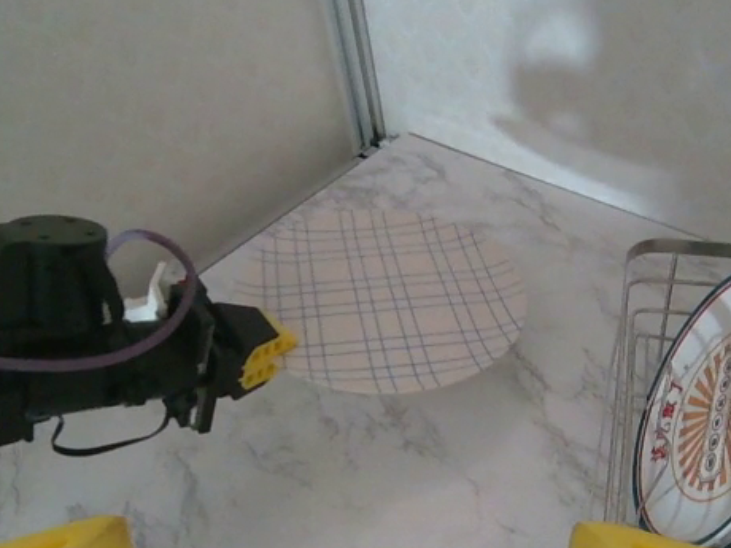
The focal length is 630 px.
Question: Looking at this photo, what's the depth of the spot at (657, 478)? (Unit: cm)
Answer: 41.9 centimetres

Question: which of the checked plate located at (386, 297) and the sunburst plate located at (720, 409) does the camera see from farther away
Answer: the checked plate

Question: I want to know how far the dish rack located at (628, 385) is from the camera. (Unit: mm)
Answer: 496 millimetres

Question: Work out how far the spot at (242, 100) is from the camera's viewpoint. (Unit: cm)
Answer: 76.7 centimetres

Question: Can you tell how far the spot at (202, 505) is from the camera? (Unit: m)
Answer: 0.496 metres

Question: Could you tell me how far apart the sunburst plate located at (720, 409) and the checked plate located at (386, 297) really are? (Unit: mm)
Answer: 268 millimetres

